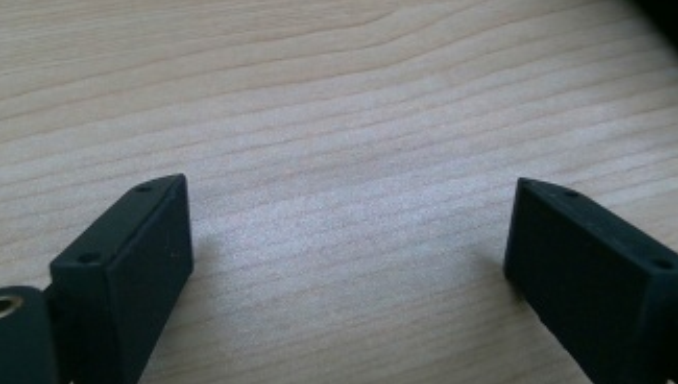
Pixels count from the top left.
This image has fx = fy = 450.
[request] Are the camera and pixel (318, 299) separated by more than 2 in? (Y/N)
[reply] Y.
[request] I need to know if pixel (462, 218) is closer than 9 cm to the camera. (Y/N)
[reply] N.
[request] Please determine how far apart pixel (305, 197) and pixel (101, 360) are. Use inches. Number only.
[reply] 2.5
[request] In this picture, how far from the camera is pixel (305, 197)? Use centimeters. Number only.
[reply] 11.5
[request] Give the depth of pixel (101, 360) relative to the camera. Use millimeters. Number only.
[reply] 61
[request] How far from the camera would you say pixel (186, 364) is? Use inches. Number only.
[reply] 3.7
